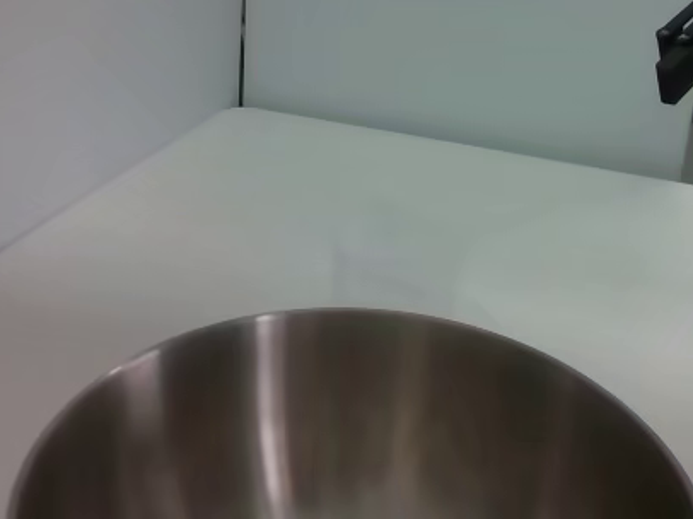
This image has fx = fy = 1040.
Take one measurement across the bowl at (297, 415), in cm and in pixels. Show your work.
Actual size ~ 20.3 cm
Opposite edges: (60, 414), (632, 414)
Size in pixels = 632 - 60 = 572 px
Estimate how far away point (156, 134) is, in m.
0.815
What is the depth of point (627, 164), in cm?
86.5
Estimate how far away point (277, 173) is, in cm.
80.3
